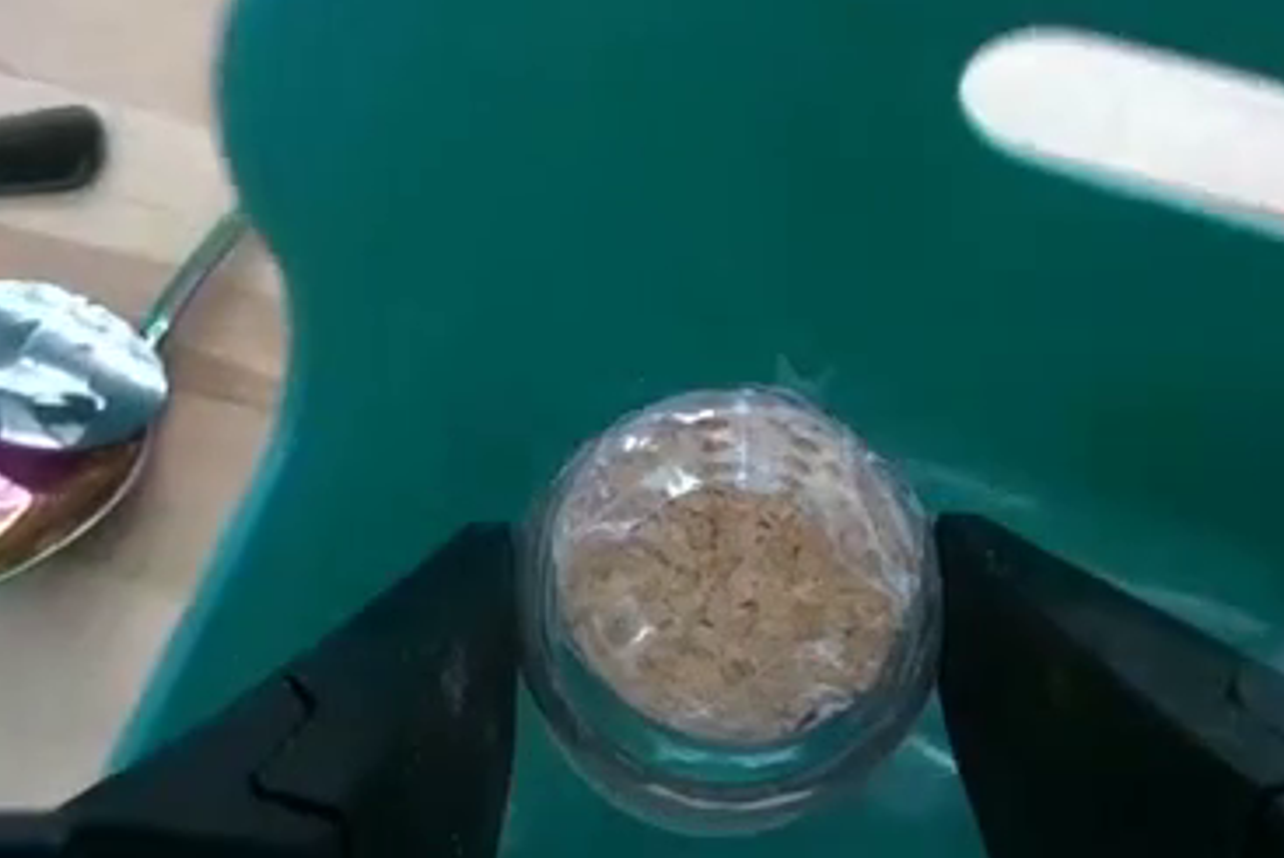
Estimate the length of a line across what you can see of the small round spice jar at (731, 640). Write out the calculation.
True span ≈ 3.8 cm
Opposite edges: (731, 390), (731, 831)
Span in the image = 831 - 390 = 441 px
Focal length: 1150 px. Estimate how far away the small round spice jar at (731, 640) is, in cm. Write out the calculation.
Depth = focal length × true span / span in the image = 1150 × 3.8 / 441 = 9.9 cm
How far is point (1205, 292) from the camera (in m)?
0.137
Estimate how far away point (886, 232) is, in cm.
14.6
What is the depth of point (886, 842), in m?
0.174
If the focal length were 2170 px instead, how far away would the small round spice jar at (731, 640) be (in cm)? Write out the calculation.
Depth = focal length × true span / span in the image = 2170 × 3.8 / 441 = 18.7 cm
